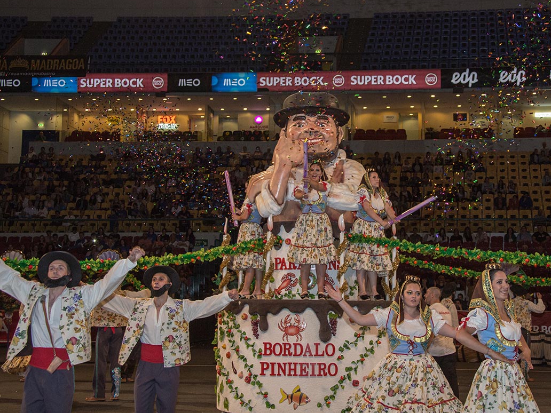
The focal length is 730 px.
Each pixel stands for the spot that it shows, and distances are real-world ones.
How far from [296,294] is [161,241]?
10.6 meters

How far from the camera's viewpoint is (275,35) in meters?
15.5

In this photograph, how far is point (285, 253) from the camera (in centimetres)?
878

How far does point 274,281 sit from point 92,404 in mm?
3061

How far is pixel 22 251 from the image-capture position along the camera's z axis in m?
19.1

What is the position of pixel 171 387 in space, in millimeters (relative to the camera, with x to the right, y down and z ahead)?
(-935, 1628, 6557)

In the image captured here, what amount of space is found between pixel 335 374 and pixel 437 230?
11.4m

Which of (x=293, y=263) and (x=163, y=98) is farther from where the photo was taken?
(x=163, y=98)

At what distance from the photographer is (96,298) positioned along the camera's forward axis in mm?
5770

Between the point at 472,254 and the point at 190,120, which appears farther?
the point at 190,120

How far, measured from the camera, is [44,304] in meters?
5.65

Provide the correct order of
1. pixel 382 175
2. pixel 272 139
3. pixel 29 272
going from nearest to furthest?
pixel 29 272 → pixel 382 175 → pixel 272 139

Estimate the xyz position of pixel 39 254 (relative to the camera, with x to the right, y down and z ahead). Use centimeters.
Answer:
(-615, 126, 1890)

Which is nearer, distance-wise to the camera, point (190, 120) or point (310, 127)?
point (310, 127)

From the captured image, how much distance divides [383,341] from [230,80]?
18.6m

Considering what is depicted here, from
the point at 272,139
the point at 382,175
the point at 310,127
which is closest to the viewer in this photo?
the point at 310,127

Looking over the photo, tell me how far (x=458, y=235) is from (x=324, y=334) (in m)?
11.0

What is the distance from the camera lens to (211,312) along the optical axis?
699 cm

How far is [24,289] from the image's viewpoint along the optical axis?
581 centimetres

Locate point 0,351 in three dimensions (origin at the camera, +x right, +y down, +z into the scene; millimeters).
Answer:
(-6192, 3279, 16373)

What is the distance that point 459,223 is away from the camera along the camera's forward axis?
19.2m

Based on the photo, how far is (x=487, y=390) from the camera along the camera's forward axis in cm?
554

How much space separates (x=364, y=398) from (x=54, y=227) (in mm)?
16450
